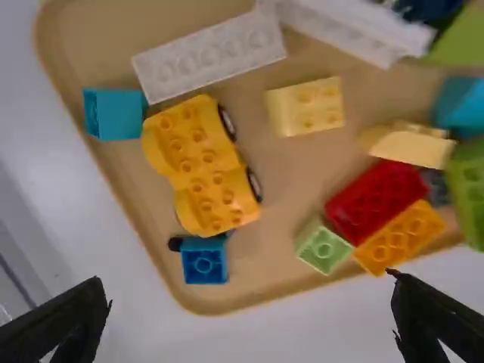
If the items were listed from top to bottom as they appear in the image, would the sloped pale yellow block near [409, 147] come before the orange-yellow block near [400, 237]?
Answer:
yes
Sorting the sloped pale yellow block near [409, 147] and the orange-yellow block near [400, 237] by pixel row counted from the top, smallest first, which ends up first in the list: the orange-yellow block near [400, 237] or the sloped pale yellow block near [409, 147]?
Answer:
the sloped pale yellow block
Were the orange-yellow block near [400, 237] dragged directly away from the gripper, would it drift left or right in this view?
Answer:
right
